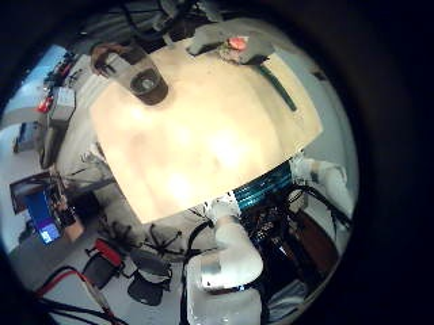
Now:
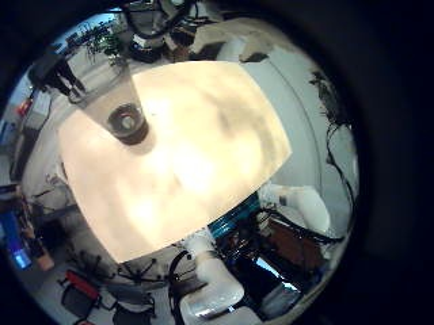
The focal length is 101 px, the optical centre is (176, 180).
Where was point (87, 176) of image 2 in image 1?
[119, 142]
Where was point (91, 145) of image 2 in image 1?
[121, 115]
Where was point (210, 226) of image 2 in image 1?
[236, 194]
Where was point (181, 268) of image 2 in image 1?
[204, 245]
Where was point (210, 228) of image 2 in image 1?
[236, 195]
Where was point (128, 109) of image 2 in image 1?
[146, 73]
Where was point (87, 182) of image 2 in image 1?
[119, 146]
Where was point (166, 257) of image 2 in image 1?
[191, 231]
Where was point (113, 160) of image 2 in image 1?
[141, 124]
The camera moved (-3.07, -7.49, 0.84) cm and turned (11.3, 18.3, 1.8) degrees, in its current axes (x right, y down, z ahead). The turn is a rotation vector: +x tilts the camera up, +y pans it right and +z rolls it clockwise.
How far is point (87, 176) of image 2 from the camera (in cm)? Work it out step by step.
Match in image 1: (119, 142)
Lens distortion: too large to triangulate
Depth ≈ 31.4 cm
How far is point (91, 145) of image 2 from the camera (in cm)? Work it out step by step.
Match in image 1: (121, 115)
Lens distortion: too large to triangulate
Depth ≈ 30.9 cm
